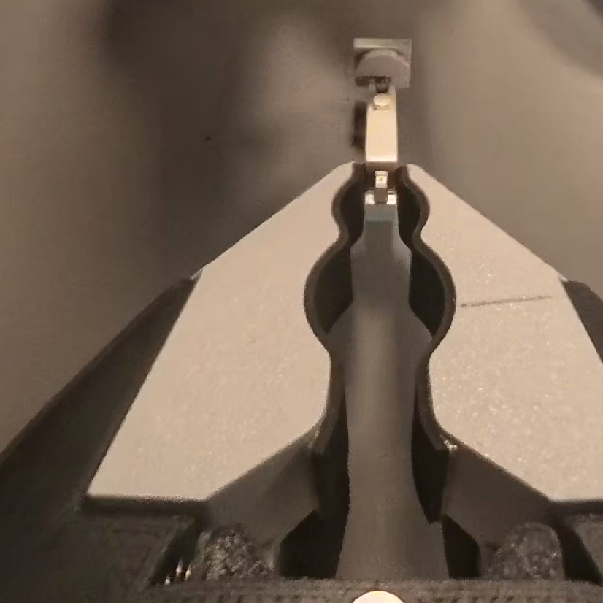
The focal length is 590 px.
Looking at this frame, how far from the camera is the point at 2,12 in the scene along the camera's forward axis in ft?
0.592

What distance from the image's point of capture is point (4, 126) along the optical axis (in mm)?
171

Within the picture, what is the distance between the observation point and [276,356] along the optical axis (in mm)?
85

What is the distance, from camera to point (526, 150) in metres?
0.169

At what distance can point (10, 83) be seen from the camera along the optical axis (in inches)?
6.88

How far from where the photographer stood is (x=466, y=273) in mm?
95

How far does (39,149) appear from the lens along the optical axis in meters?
0.170

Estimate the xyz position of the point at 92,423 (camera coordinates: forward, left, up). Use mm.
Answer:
(80, 25, -14)

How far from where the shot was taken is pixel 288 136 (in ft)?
0.558

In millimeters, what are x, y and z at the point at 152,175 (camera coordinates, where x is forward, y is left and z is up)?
(167, 40, 38)

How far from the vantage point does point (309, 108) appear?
0.566 feet
